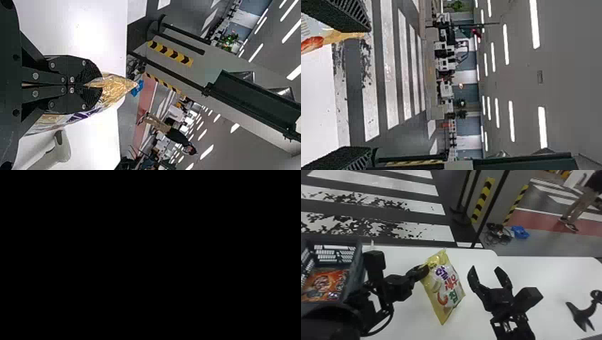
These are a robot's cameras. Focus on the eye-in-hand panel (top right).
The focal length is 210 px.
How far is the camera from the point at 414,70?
17.061 feet

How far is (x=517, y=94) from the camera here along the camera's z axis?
5.641 metres

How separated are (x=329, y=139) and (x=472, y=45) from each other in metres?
10.536

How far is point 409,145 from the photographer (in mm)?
4202

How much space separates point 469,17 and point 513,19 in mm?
6520

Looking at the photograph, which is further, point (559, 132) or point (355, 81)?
point (559, 132)

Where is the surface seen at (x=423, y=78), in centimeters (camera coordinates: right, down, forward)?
(-89.4, -21.0, 655.0)

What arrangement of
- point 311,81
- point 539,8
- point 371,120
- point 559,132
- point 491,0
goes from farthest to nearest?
point 491,0, point 539,8, point 559,132, point 371,120, point 311,81

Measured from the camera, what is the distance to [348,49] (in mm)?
2066

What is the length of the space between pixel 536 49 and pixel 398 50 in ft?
8.971

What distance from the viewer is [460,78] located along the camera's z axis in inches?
433.42

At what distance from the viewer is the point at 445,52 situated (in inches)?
369.77

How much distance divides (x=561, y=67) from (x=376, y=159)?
9.749 feet

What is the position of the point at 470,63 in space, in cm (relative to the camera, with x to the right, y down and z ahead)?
(101.1, -114.3, 1087.7)

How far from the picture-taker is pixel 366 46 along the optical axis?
2.490 m

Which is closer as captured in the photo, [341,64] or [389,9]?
[341,64]

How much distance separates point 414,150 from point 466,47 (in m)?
7.267

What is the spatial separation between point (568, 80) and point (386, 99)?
2.711m

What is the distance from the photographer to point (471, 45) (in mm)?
10740

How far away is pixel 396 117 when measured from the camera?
3.475 meters

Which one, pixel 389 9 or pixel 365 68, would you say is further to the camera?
pixel 389 9

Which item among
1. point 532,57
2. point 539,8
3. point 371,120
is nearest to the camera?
point 371,120

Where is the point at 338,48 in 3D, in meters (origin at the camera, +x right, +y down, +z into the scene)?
(-1.064, -0.345, 1.885)
